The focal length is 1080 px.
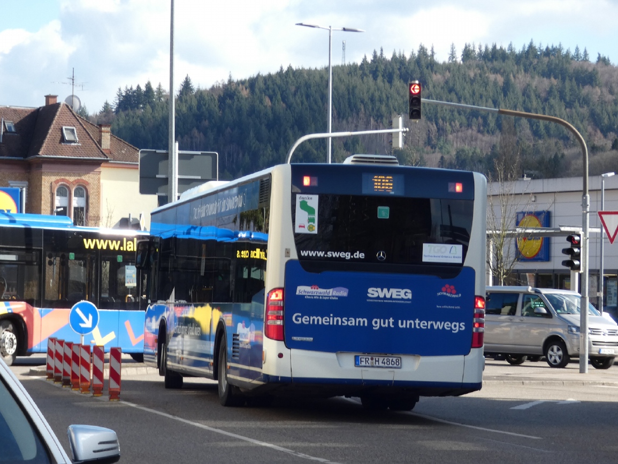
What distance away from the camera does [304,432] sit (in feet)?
39.0

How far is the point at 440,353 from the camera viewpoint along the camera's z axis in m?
12.7

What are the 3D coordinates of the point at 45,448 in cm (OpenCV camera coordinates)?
(-90, 74, 368)

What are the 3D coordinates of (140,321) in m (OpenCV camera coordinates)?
(-4.13, 2.18, 26.29)

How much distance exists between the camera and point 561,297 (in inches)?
1136

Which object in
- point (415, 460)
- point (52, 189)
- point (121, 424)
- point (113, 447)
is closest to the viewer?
point (113, 447)

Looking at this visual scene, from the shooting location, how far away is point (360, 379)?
41.0 feet

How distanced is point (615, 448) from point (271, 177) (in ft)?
16.3

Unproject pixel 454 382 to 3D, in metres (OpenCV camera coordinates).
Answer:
(1.70, 1.76, 12.63)

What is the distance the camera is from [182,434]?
11.5 metres

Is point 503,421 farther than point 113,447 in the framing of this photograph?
Yes

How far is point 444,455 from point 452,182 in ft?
13.0

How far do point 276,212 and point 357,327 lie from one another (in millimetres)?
1652

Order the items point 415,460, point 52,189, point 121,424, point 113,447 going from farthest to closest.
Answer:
point 52,189 > point 121,424 > point 415,460 > point 113,447

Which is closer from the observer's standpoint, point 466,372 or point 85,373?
point 466,372

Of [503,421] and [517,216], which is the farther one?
[517,216]

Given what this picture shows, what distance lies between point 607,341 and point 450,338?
16.0 m

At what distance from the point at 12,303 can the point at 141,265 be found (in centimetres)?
537

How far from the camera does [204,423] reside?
41.5 feet

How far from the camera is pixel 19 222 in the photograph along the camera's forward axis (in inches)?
986

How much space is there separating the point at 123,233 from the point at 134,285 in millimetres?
1294

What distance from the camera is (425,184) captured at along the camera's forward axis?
42.6 ft

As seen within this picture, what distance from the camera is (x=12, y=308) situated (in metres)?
24.7
